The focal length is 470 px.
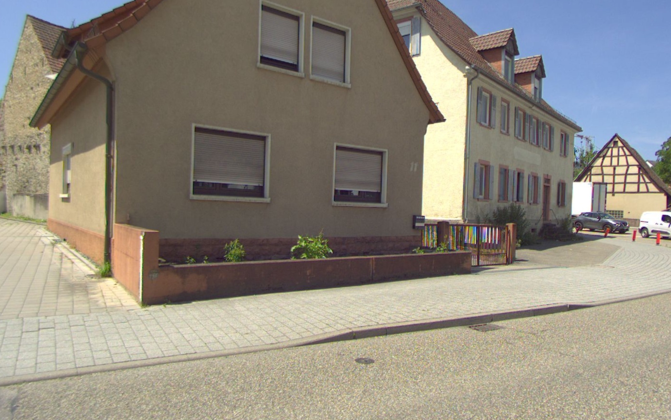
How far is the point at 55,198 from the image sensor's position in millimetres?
14575

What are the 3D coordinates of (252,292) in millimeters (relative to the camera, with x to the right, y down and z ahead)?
(-1312, 1259, 7436)

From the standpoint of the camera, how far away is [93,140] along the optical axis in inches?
381

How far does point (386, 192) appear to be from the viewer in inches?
495

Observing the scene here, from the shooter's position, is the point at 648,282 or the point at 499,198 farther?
the point at 499,198

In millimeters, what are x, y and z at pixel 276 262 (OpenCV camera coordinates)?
(-1018, 872, 8031)

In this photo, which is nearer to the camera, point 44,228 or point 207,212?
point 207,212

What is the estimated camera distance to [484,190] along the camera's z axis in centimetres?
2160

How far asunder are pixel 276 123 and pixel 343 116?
1.93 metres

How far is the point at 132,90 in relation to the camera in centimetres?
861

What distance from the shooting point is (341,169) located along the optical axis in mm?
11845

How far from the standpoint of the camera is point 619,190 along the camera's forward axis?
46.4 meters

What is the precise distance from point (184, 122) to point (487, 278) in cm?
700

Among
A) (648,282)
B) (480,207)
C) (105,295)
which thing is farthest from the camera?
(480,207)

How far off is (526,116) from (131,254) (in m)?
23.9

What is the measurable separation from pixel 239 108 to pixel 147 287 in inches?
180

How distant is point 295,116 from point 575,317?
683 centimetres

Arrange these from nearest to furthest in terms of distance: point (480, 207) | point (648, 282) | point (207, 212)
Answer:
point (207, 212) < point (648, 282) < point (480, 207)

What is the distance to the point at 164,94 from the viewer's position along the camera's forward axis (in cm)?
898

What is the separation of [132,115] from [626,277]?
39.1 ft

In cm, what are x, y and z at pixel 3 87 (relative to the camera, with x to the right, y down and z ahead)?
(-1756, -619, 2484)

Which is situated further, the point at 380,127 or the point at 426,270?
the point at 380,127

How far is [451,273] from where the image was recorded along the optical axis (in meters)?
10.7
